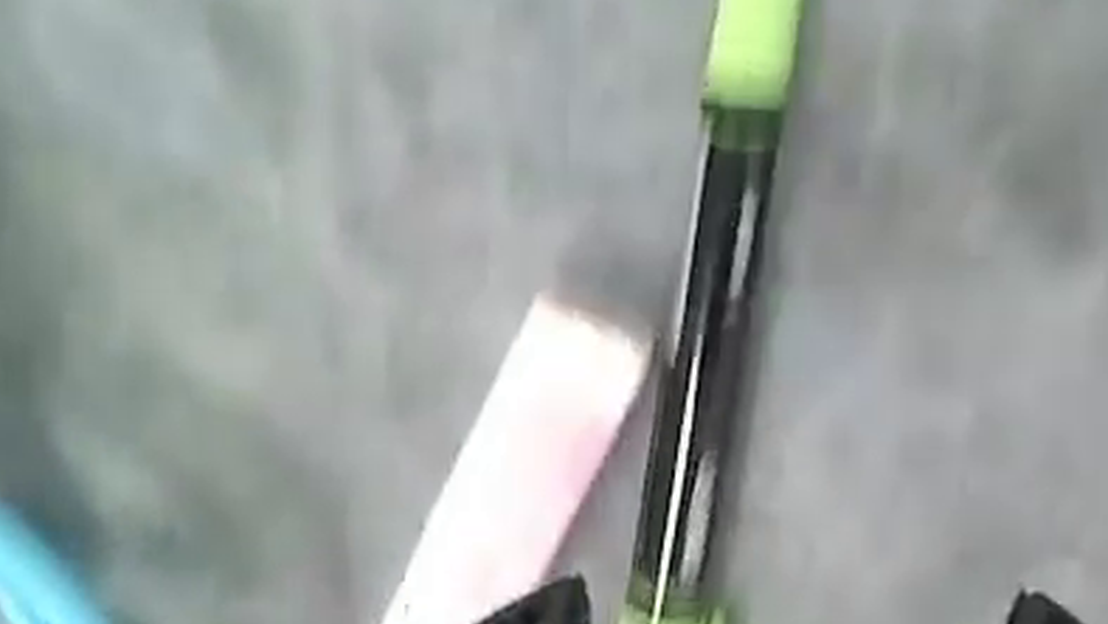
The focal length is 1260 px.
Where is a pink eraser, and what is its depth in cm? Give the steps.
Pixel: (513, 487)
Edge pixels: (447, 478), (563, 536)
Size in pixels = √((563 − 447)² + (536 − 478)²) = 130 px
Actual size ≈ 1.8 cm
Distance = focal length × actual size ÷ size in pixels = 1260 × 1.8 ÷ 130 = 17.4 cm
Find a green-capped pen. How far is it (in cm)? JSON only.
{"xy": [715, 313], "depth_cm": 16.6}
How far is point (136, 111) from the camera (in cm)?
16.4
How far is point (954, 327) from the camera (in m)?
0.171
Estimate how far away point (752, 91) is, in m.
0.158
